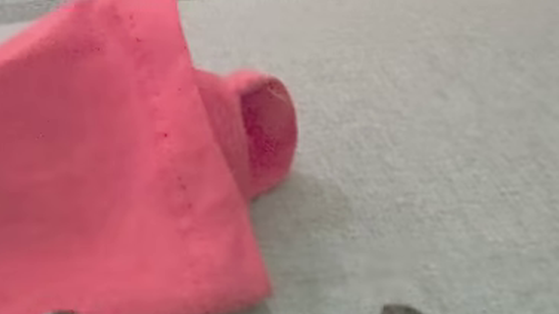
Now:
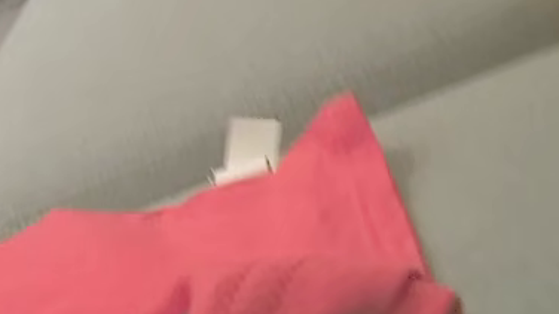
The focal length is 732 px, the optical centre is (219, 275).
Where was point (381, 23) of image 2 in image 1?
out of view
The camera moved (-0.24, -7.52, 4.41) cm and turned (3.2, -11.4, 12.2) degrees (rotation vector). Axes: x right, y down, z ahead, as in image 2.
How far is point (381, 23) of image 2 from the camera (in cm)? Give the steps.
Match in image 1: out of view, so can't triangulate
Estimated depth ≈ 51.0 cm
